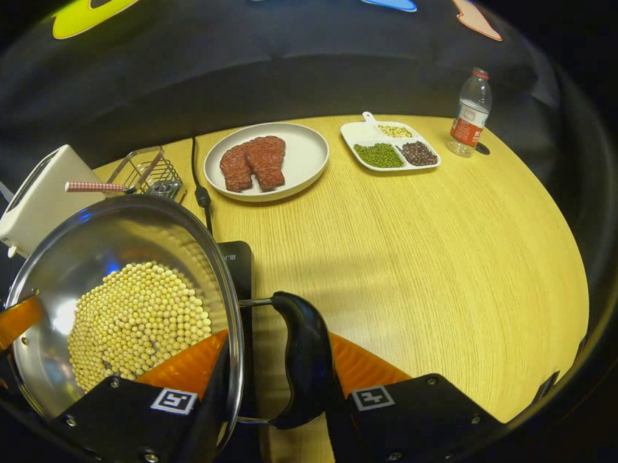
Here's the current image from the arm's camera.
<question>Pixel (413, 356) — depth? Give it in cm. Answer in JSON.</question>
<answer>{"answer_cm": 20.0}</answer>
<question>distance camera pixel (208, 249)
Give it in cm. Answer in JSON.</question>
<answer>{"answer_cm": 12.6}</answer>
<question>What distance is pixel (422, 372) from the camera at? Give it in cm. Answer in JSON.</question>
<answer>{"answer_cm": 18.6}</answer>
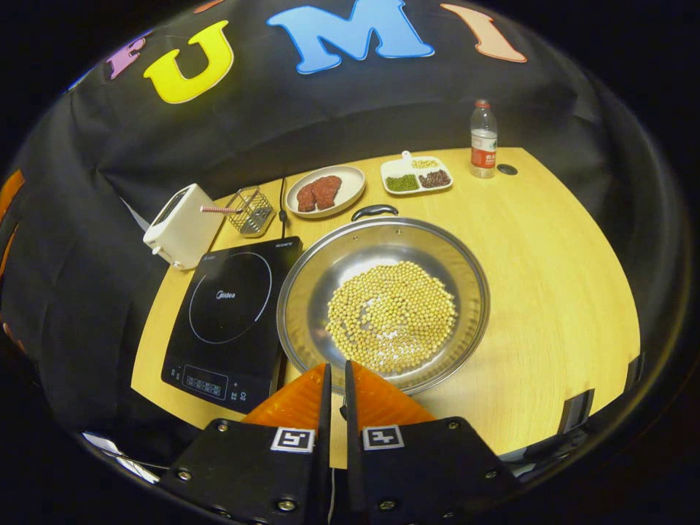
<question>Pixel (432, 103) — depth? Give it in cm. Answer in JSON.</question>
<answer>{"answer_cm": 45.0}</answer>
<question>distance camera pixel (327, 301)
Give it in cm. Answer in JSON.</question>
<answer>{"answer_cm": 35.0}</answer>
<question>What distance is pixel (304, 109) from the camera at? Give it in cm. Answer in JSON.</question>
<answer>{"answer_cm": 48.8}</answer>
